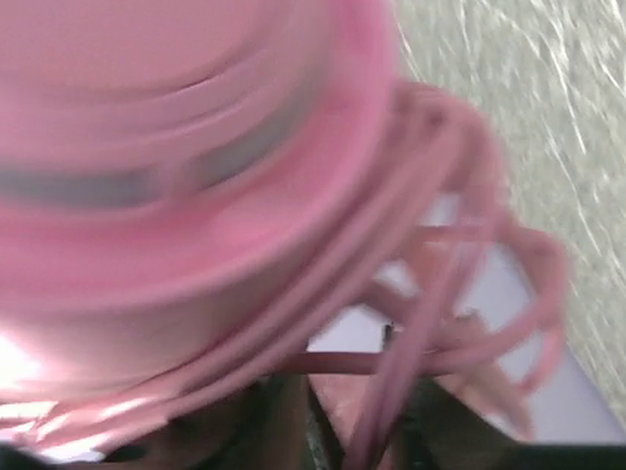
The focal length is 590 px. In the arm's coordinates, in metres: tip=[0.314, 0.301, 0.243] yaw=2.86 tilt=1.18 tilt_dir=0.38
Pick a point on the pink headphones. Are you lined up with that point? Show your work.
Pink headphones: pixel (158, 155)
Spot straight below the gripper: right of the picture
Gap right in the picture ≈ -0.037 m
Gap up in the picture ≈ 0.067 m
Picture right, in the arm's axes = (cos(yaw), sin(yaw)) = (cos(2.86), sin(2.86)) = (-0.961, 0.278)
Picture up, in the arm's axes = (-sin(yaw), cos(yaw)) = (-0.278, -0.961)
Move = gap right · picture right + gap up · picture up = -0.037 · (-0.961, 0.278) + 0.067 · (-0.278, -0.961) = (0.017, -0.075) m
New position = tip + move = (0.314, 0.301) + (0.017, -0.075) = (0.331, 0.226) m
Distance to move = √(0.017² + (-0.075)²) = 0.077 m
Lined up (within 0.02 m)? 0.077 ≥ 0.02, so no
